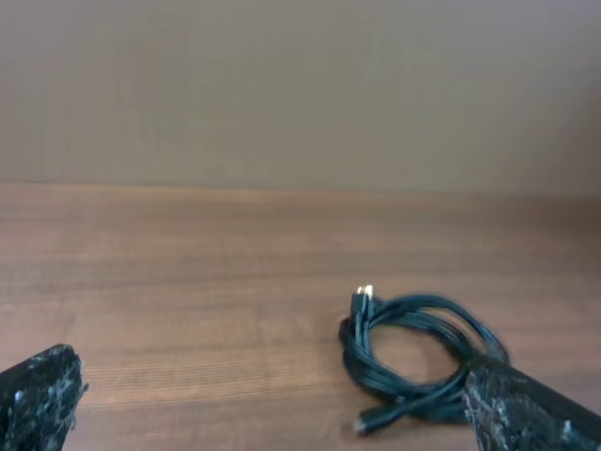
Q1. How far into the scene is the plain wall @ (278, 88), counting from the camera? Round it. Reply in plain English.
A1. From the viewpoint of this photo, the plain wall @ (278, 88) is 58 centimeters away.

Q2. How far are the plain wall @ (278, 88) and the spot at (164, 368) from each other? Round it. Reply in plain English.
A2. The plain wall @ (278, 88) and the spot at (164, 368) are 41 centimeters apart.

Q3. Say the depth of the spot at (102, 88). Round it. Reply in plain English.
A3. From the viewpoint of this photo, the spot at (102, 88) is 52 centimeters away.

Q4. Which one is closer to the lens, the spot at (597, 110) or the spot at (95, 171), in this image? Reply in plain English.
A4. Of the two, the spot at (597, 110) and the spot at (95, 171), the one nearest the camera is the spot at (95, 171).

Q5. How far into the scene is the spot at (164, 368), counting from the camera? Round it. Reply in plain English.
A5. The scene depth at the spot at (164, 368) is 31 centimeters.

